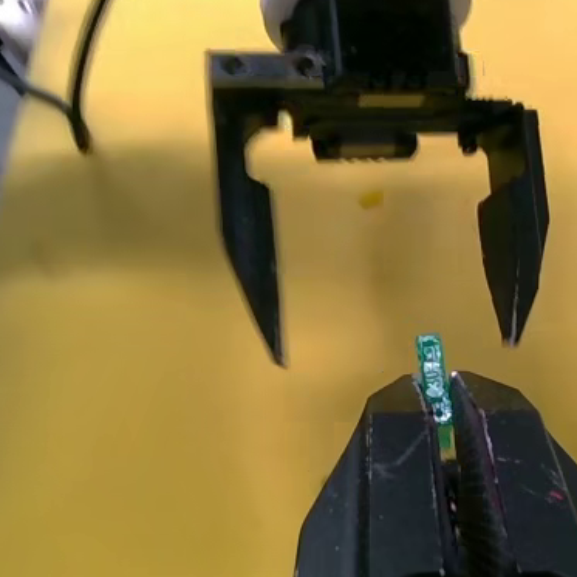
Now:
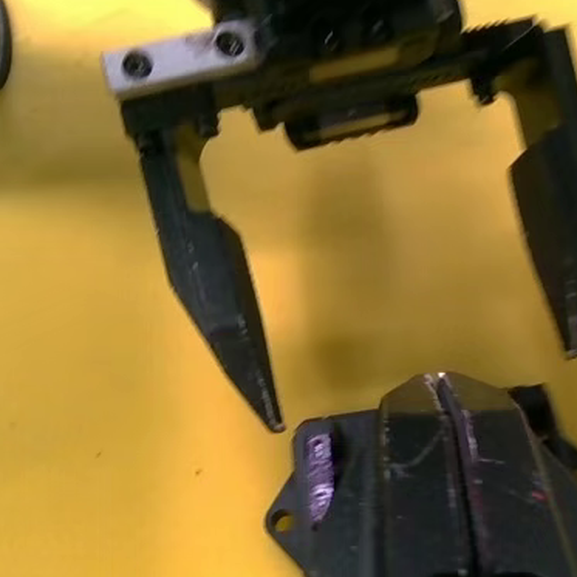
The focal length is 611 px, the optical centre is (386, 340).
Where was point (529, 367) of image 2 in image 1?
hidden
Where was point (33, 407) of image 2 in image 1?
[108, 448]
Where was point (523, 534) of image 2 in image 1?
on the gripper
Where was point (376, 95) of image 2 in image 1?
moved
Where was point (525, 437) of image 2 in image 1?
on the gripper
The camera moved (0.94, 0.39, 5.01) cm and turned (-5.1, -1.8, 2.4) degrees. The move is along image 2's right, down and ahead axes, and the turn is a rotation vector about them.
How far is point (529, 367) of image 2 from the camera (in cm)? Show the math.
Same point in image 1: hidden, so can't triangulate
Depth by eye: about 16.7 cm
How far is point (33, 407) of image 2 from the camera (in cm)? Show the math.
Same point in image 1: (108, 448)
Lens distortion: small
Corrected for the turn = (108, 448) rotated by (5.1, 1.8, -2.4) degrees = (138, 402)
Shift in x = 138 - 33 = 105 px
Pixels from centre = 138 - 386 = -248 px
Depth = (focal length * move right - pixels from centre * move ahead) / shift = (611 * 0.94 - (-248) * 5.01) / 105 = (574.34 - (-1242.48)) / 105 = 1816.82 / 105 = 17.3 cm
